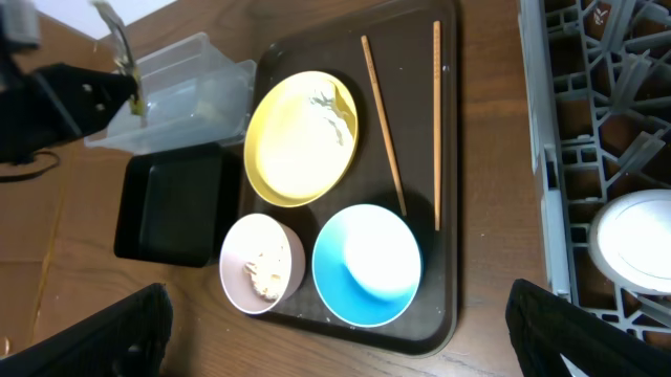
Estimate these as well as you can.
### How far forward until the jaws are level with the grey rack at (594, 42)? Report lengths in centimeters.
Approx. 24.6 centimeters.

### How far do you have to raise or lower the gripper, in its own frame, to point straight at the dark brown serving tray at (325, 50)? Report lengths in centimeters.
Go 4.8 centimeters up.

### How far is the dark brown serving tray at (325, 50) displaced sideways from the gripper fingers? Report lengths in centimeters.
I'd say 1.3 centimeters to the left.

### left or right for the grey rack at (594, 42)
For the grey rack at (594, 42), it's right.

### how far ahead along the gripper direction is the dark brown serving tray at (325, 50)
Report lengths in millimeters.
433 millimeters along the approach axis.

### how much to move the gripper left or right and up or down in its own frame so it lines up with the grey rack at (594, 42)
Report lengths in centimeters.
You'd move 22.5 centimeters to the right and 6.4 centimeters up.

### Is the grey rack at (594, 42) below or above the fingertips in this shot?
The grey rack at (594, 42) appears above the fingertips in the shot.

